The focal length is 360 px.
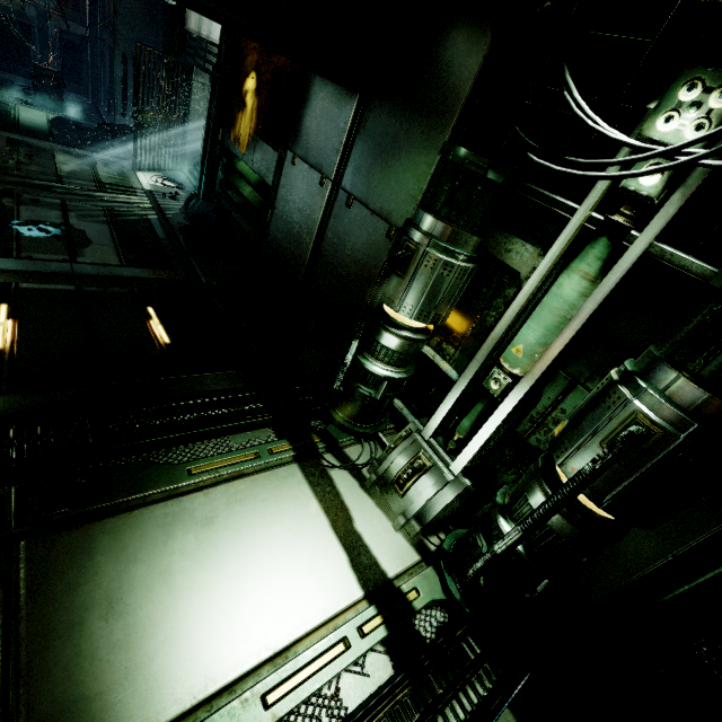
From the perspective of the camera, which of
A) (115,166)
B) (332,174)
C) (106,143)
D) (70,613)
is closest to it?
(70,613)

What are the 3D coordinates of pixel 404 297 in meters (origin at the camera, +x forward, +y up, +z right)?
(3.28, 0.58, 0.40)

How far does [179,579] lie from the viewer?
2.53 m

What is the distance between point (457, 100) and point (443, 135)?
0.32m

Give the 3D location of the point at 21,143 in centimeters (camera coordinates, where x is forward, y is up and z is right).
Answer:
(892, 537, -838)

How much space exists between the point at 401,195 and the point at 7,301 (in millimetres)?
5049

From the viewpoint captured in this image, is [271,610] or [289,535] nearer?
[271,610]

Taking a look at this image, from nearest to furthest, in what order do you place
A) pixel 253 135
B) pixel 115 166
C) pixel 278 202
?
pixel 278 202 → pixel 253 135 → pixel 115 166

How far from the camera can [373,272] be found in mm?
4781

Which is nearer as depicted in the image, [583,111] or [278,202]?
[583,111]

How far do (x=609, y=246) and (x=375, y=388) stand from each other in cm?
240

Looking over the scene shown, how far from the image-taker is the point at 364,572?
3.05m

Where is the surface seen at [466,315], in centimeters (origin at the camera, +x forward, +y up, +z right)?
(379, 48, 111)

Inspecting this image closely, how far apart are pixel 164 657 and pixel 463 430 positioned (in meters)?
2.71

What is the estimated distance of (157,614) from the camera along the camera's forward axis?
234cm

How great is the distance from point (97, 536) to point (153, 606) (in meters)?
0.65

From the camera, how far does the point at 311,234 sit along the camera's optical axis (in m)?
5.83

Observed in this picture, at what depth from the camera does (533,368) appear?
9.07 feet

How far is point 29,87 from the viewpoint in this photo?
1359 centimetres

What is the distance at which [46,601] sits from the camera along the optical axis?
2.20 m

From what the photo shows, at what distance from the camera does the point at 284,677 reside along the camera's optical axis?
229 cm

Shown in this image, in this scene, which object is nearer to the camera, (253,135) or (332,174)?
(332,174)

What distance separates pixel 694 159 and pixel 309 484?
350 centimetres
